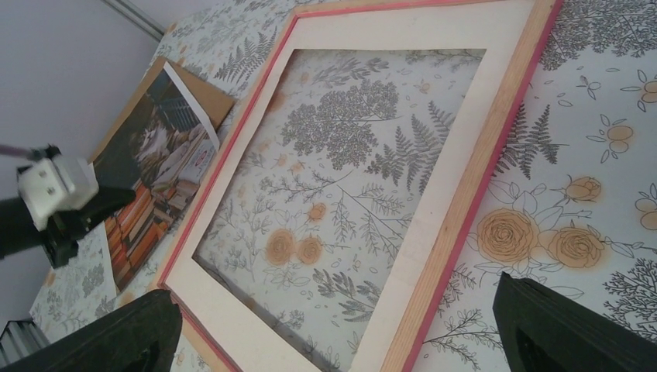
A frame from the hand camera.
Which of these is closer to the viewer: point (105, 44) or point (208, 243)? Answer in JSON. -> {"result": "point (208, 243)"}
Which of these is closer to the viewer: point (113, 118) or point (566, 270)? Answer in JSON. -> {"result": "point (566, 270)"}
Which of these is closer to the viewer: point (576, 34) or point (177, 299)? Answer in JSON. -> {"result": "point (576, 34)"}
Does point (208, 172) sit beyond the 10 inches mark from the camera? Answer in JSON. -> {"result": true}
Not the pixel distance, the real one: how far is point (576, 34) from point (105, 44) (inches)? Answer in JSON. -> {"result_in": 35.5}
